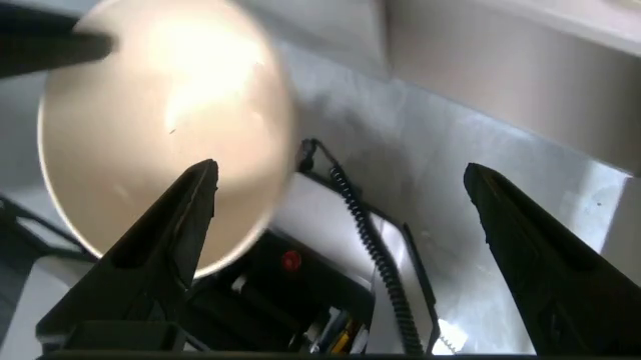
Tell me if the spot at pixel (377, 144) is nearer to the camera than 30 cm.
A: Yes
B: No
B

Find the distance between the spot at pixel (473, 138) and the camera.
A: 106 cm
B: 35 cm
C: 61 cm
C

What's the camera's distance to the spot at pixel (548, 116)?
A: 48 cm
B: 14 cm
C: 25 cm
A

